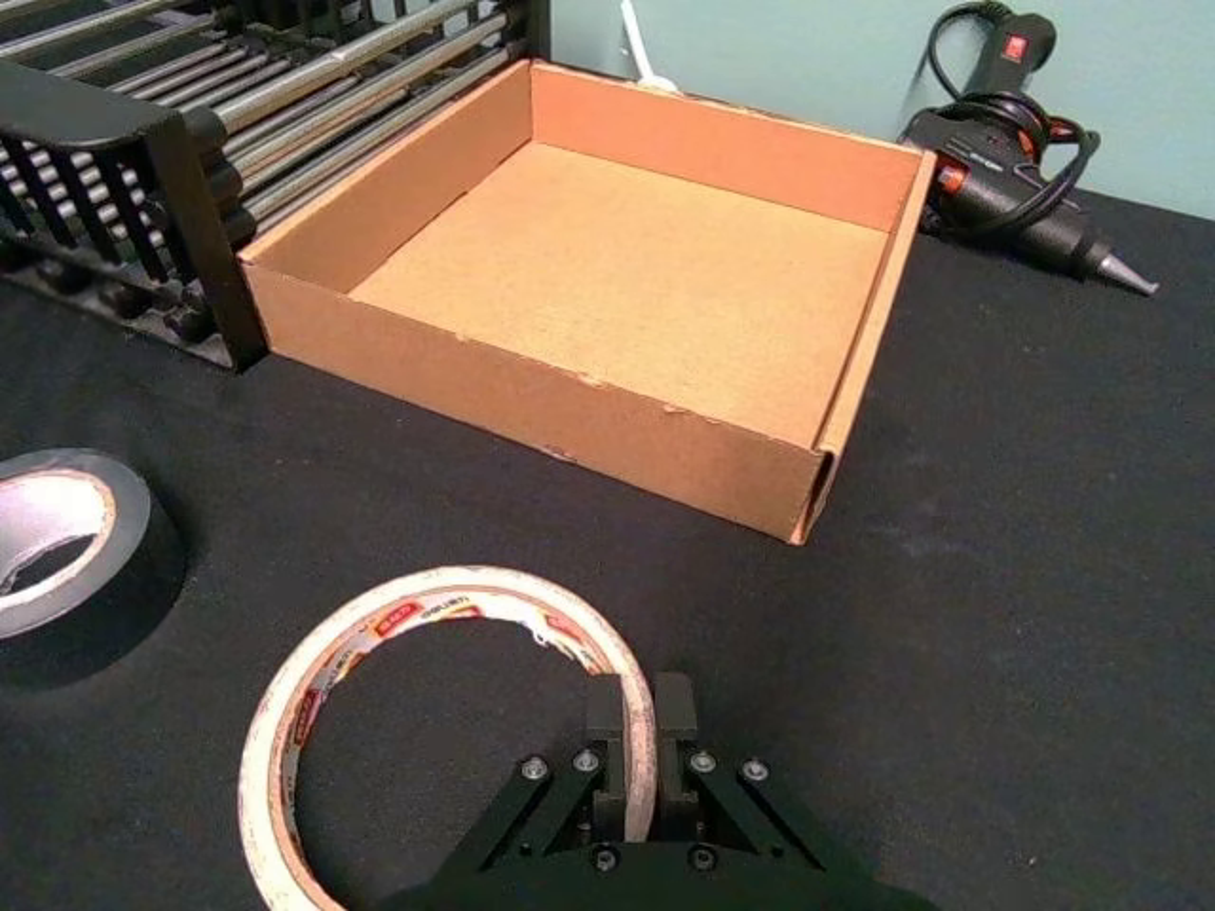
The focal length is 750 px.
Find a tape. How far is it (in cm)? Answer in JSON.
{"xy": [78, 617], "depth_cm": 17.2}
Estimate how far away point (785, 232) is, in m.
0.338
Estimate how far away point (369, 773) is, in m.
0.172
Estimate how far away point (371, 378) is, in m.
0.254
